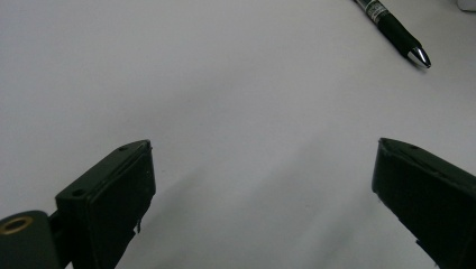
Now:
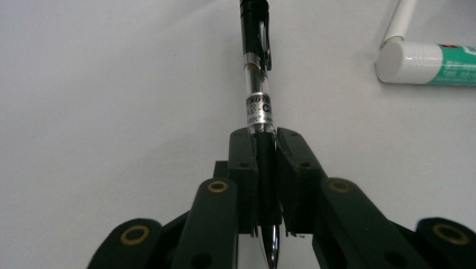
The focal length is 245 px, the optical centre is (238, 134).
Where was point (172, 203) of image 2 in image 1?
[333, 68]
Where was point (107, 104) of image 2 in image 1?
[270, 17]
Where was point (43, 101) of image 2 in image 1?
[226, 15]
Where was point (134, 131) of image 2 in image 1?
[293, 31]
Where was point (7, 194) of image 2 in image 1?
[218, 58]
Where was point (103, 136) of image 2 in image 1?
[273, 33]
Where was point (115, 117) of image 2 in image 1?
[277, 24]
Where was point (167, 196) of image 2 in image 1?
[329, 64]
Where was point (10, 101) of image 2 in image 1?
[205, 14]
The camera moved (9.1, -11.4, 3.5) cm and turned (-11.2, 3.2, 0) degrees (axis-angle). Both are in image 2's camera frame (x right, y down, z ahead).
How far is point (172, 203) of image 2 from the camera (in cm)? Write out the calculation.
Match in image 1: (333, 68)
Lens distortion: small
Without the rotation = (333, 68) rotated by (11.2, -3.2, 0) degrees = (324, 15)
Shift in y = 15 − 203 = -188 px
Pixels from centre = 15 − 134 = -119 px
Depth = (focal length × move down − pixels from centre × move ahead) ÷ shift = (245 × (-11.4) − (-119) × 3.5) ÷ (-188) = (-2793 − (-416.5)) ÷ (-188) = -2376.5 ÷ (-188) = 12.6 cm
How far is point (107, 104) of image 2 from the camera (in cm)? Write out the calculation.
Match in image 1: (270, 17)
Lens distortion: small
Without the rotation = (270, 17) rotated by (11.2, -3.2, 0) degrees = (259, -48)
Shift in x = 259 − 107 = 152 px
Pixels from centre = 259 − 238 = 21 px
Depth = (focal length × move right − pixels from centre × move ahead) ÷ shift = (245 × 9.1 − 21 × 3.5) ÷ 152 = (2229.5 − 73.5) ÷ 152 = 2156 ÷ 152 = 14.2 cm
